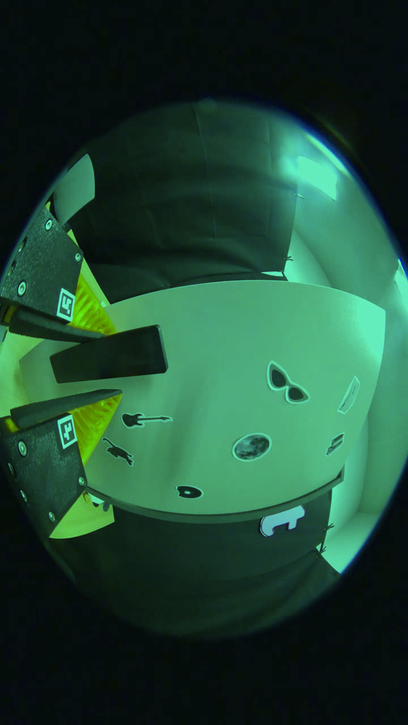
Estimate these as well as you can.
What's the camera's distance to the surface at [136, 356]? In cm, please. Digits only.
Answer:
11.9
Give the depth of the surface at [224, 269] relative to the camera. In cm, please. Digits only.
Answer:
103.9
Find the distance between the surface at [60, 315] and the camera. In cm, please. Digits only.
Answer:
6.0
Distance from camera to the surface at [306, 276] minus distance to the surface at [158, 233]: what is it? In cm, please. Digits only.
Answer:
60.5
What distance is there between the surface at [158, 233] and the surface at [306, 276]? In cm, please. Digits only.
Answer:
164.8
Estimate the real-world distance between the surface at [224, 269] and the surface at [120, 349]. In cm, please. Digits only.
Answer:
113.1
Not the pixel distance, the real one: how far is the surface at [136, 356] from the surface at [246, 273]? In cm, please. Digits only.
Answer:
118.6
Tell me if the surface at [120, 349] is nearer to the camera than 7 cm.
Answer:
no
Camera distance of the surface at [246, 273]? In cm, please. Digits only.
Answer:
105.4
